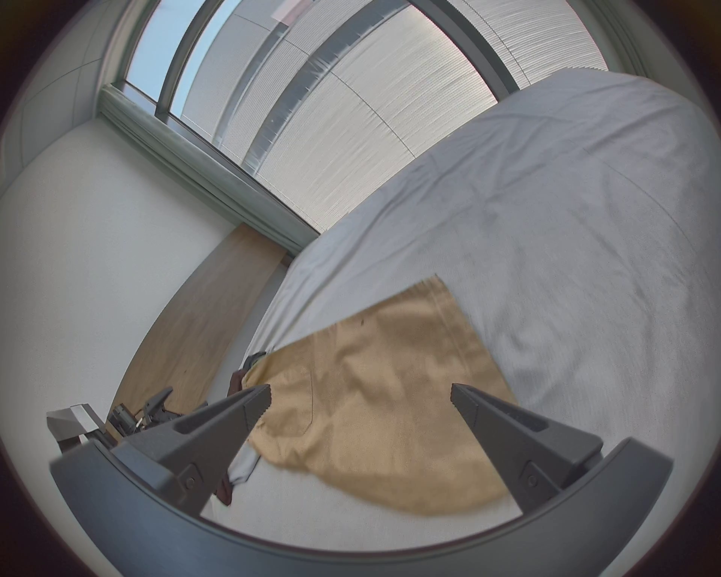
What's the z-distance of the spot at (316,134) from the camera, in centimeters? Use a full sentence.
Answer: The distance between the lens and the spot at (316,134) is 85.6 centimeters.
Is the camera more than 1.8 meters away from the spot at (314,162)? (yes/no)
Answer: no
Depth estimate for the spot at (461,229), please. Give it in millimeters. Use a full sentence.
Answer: The z-distance from the camera to the spot at (461,229) is 286 millimeters.
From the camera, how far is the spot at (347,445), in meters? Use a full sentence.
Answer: From the viewpoint of this photo, the spot at (347,445) is 0.175 meters away.
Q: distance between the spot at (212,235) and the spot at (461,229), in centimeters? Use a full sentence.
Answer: The 3D distance between the spot at (212,235) and the spot at (461,229) comes to 141.2 centimeters.
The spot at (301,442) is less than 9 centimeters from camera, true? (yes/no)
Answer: no
